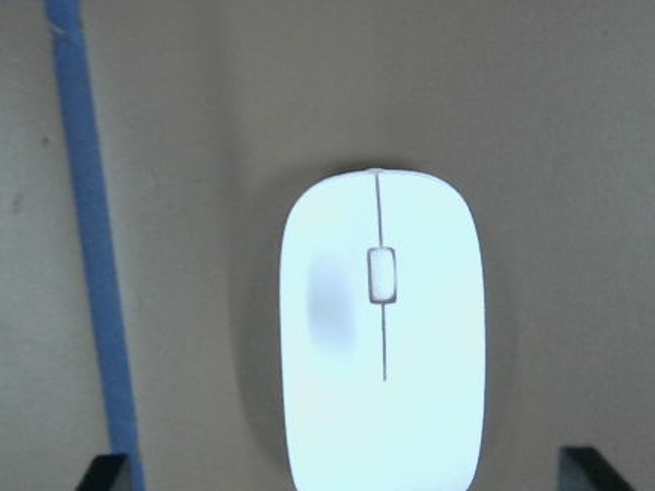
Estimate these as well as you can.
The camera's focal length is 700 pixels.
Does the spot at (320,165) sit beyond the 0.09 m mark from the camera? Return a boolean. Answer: true
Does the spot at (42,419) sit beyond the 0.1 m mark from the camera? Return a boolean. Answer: true
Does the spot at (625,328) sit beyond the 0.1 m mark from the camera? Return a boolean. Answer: true
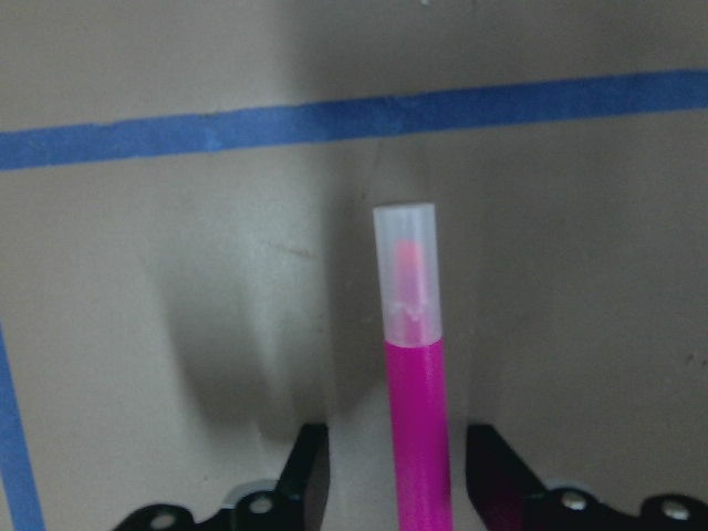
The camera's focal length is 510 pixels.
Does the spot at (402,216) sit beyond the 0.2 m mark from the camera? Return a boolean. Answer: false
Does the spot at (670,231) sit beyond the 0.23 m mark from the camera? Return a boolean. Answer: false
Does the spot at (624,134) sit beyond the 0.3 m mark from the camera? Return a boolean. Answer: false
